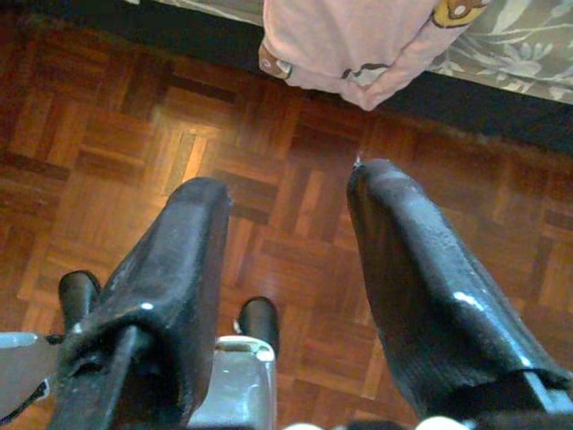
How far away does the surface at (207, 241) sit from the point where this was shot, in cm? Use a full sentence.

The distance from the camera to the surface at (207, 241) is 6.7 cm.

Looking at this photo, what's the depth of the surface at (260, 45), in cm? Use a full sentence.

From where the picture was taken, the surface at (260, 45) is about 58.2 cm away.

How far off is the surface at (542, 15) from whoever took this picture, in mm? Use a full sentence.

The distance between the lens and the surface at (542, 15) is 398 mm.

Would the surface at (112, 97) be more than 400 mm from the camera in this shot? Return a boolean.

True

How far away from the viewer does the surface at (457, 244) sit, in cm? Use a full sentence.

The surface at (457, 244) appears at a camera distance of 6.2 cm.

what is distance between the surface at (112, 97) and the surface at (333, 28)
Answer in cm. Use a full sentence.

The direct distance between the surface at (112, 97) and the surface at (333, 28) works out to 47.5 cm.

